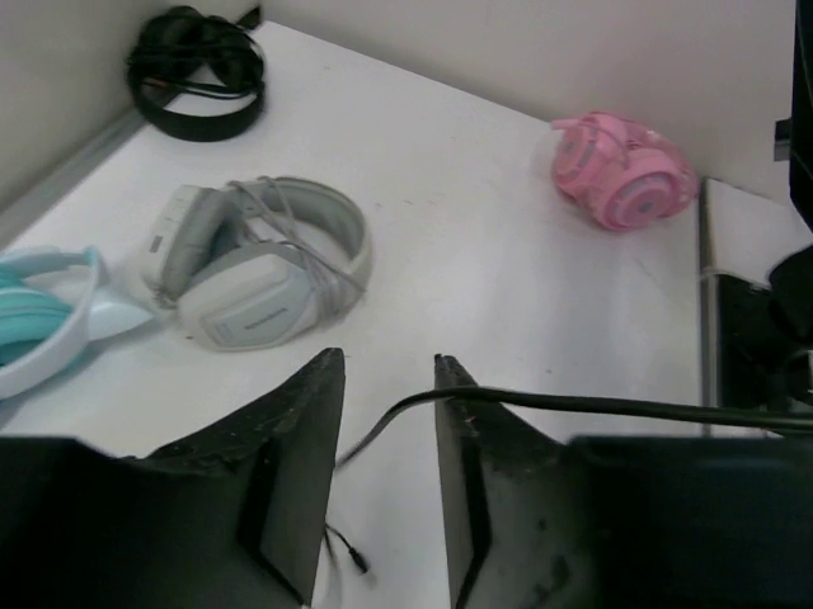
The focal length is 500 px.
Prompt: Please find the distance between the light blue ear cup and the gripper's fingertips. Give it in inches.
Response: 13.6

